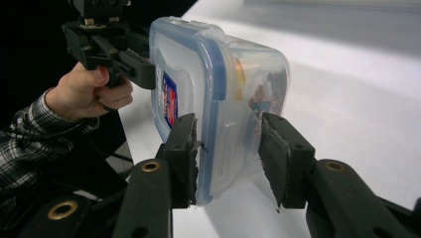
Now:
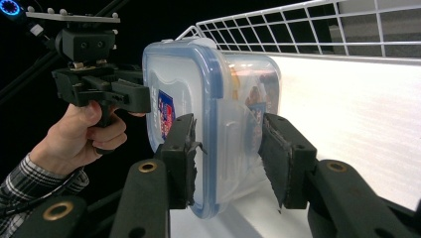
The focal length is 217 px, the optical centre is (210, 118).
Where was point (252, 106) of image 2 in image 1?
moved
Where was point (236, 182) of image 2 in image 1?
moved
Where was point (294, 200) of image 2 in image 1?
on the gripper
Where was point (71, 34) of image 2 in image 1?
out of view
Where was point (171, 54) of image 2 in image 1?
moved
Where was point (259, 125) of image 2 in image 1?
moved
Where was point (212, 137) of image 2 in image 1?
moved
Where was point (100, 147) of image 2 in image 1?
moved
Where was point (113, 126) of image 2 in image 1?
moved
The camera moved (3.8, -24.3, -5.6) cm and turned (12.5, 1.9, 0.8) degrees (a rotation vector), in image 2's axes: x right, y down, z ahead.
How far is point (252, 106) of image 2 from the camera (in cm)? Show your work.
In image 1: it moved, so can't triangulate
Depth ≈ 10.8 cm
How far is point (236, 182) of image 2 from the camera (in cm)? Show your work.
In image 1: it moved, so can't triangulate
Depth ≈ 11.6 cm
